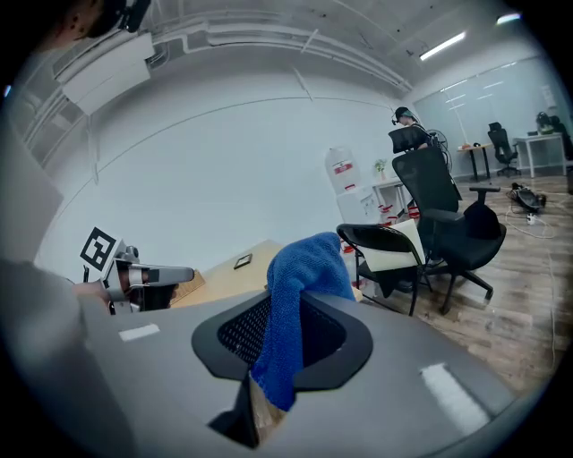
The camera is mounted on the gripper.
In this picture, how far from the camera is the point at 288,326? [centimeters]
Around 8.7 cm
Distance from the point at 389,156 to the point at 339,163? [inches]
Around 57.3 in
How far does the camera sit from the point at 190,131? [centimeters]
Around 94.0 cm
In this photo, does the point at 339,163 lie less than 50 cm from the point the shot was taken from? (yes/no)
No
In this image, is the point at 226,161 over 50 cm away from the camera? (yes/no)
Yes
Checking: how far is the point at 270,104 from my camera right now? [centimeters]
Around 117.9 cm
